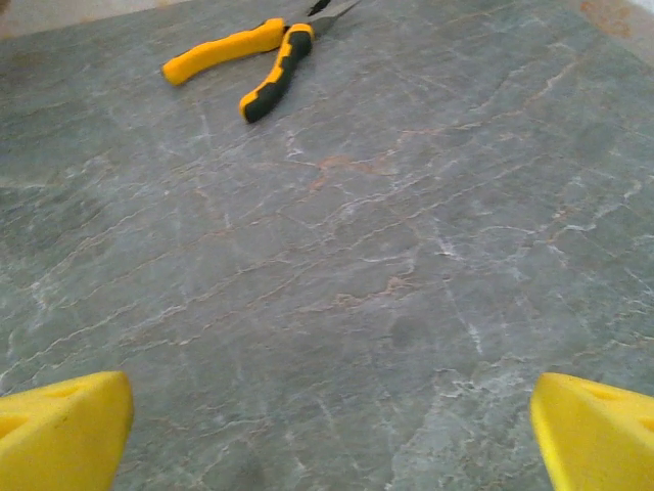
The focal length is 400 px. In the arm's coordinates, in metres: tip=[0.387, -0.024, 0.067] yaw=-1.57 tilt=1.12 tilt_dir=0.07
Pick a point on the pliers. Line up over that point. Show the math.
Pliers: at (293, 36)
Spot straight below the gripper: (351, 441)
Offset right in the picture ≈ -0.030 m
Offset up in the picture ≈ 0.247 m
Picture right, in the arm's axes = (cos(yaw), sin(yaw)) = (cos(-1.57), sin(-1.57)) = (0.001, -1.000)
Picture up, in the arm's axes = (-sin(yaw), cos(yaw)) = (1.000, 0.001)
Move = offset right · picture right + offset up · picture up = -0.030 · (0.001, -1.000) + 0.247 · (1.000, 0.001) = (0.247, 0.030) m
Goal = tip + move = (0.387, -0.024) + (0.247, 0.030) = (0.634, 0.006) m
Distance to move = √(0.247² + 0.030²) = 0.249 m
Lined up already (within 0.02 m)? 0.249 ≥ 0.02, so no
